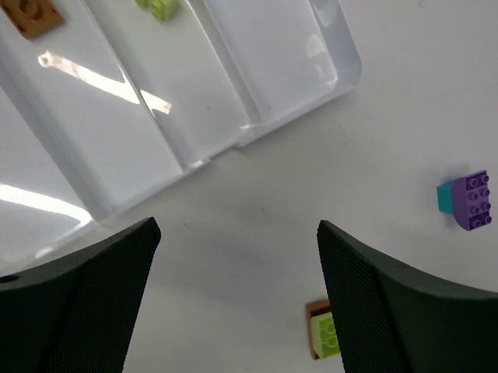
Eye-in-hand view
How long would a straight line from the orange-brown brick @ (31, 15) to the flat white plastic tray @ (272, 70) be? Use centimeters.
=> About 19.7 cm apart.
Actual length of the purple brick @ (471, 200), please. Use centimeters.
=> I'd put the purple brick @ (471, 200) at 6.1 cm.
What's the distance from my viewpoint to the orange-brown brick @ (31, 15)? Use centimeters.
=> I'd estimate 22.5 cm.
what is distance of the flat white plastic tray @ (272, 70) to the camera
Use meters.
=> About 0.289 m from the camera.
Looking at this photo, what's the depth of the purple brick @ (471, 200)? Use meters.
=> About 0.328 m from the camera.
